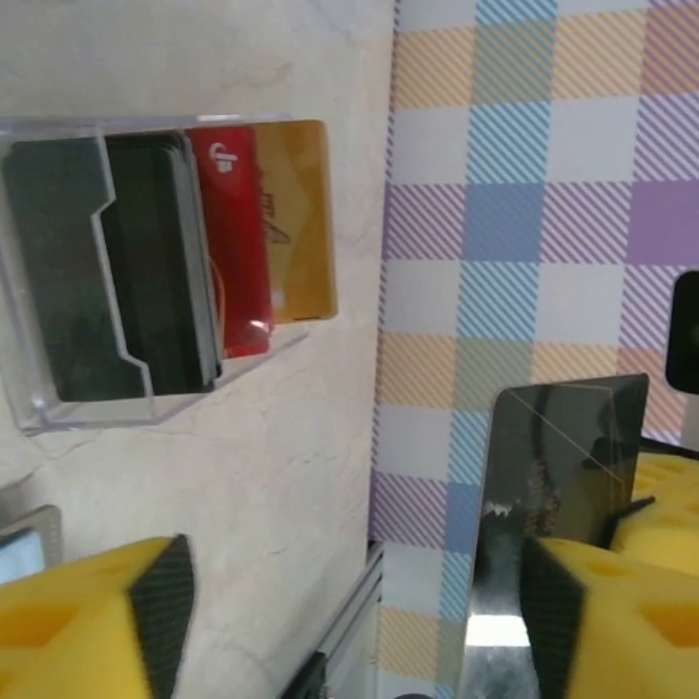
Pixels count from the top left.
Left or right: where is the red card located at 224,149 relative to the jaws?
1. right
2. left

2.

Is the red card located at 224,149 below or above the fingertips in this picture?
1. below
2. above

2.

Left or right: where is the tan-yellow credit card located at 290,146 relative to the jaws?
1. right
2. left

2.

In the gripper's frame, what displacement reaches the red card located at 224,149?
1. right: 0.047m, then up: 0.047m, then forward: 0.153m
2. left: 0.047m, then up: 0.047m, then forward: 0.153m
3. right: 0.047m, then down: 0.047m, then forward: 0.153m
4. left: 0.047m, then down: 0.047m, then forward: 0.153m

2.

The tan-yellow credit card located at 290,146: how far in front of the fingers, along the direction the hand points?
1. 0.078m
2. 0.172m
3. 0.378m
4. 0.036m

2.

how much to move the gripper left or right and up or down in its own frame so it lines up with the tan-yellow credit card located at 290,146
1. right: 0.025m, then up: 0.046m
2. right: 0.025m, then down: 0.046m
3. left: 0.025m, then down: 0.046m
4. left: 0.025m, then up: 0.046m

4.

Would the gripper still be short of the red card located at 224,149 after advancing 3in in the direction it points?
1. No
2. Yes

2.

